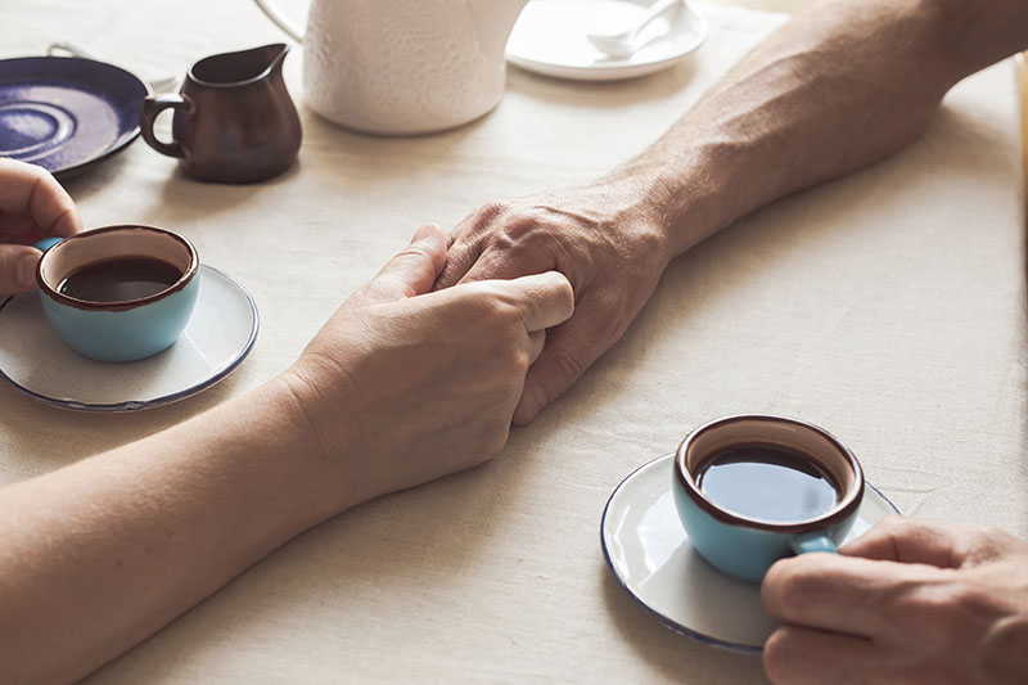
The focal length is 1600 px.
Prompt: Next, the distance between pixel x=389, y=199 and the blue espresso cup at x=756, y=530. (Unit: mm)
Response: 382

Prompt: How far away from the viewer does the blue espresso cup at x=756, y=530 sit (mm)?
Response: 617

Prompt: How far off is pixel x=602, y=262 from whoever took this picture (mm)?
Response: 804

